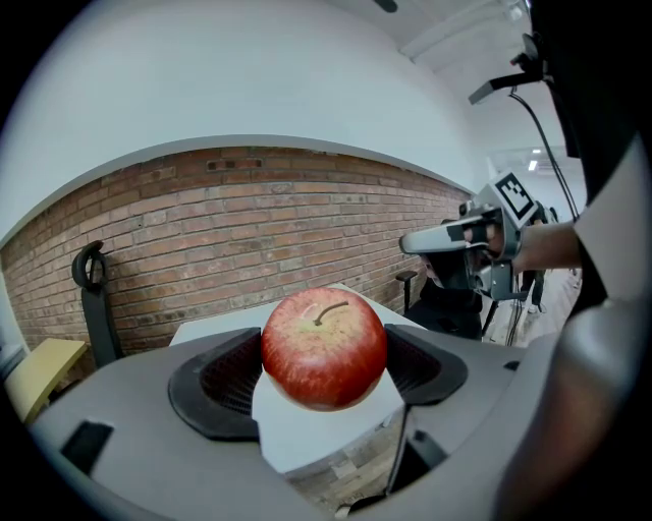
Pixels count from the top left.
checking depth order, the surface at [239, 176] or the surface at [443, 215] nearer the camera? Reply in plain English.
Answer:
The nearer one is the surface at [239, 176].
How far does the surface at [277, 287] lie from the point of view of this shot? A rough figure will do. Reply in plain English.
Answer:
669 millimetres or so.
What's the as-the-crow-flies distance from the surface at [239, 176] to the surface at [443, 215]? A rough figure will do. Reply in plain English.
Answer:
roughly 1796 millimetres
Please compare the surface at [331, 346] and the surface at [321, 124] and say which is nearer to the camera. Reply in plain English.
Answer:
The surface at [331, 346] is closer.
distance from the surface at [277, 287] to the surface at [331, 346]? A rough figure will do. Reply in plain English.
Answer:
~653 millimetres
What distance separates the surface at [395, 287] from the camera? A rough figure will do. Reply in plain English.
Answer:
1084 millimetres or so.
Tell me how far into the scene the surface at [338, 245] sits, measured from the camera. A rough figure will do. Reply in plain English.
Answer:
I'd estimate 788 millimetres.
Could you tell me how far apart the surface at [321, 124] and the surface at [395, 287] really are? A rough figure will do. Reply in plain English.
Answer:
It comes to 1098 millimetres.
